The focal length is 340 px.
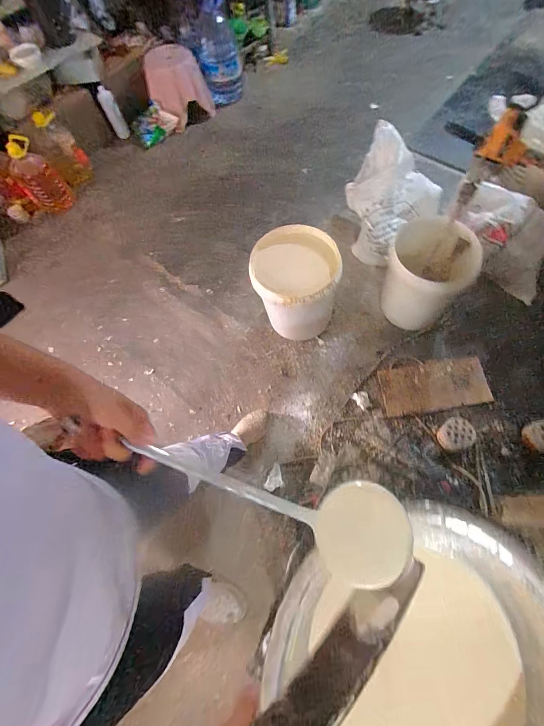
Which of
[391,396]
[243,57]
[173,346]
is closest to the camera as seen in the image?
[391,396]

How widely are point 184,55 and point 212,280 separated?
3.610ft

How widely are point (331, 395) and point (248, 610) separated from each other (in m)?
0.703

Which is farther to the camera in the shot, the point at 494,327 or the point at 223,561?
the point at 494,327

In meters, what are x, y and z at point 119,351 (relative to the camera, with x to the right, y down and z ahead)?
(-0.596, -0.052, 1.420)

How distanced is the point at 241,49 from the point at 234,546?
2.522 meters

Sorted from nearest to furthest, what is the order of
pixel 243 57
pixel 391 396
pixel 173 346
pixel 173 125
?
pixel 391 396 → pixel 173 346 → pixel 173 125 → pixel 243 57

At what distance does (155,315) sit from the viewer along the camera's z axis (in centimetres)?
147.0

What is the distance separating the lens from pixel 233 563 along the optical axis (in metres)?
1.101

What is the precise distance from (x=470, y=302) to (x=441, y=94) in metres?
1.589

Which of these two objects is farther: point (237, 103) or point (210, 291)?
point (237, 103)

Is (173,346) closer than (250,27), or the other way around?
(173,346)

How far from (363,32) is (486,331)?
212.6 cm

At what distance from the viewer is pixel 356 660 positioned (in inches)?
13.98

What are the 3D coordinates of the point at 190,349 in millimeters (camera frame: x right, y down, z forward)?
(-325, -60, 1429)

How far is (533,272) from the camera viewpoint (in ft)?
3.916

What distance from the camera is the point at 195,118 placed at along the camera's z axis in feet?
5.686

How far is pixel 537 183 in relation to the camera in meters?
1.132

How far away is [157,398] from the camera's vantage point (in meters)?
1.343

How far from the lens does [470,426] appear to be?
1.061 meters

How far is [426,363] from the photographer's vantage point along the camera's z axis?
126.0 centimetres

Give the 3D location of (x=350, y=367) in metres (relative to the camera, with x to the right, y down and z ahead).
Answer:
(0.316, 0.016, 1.293)

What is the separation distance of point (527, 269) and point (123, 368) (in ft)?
5.357
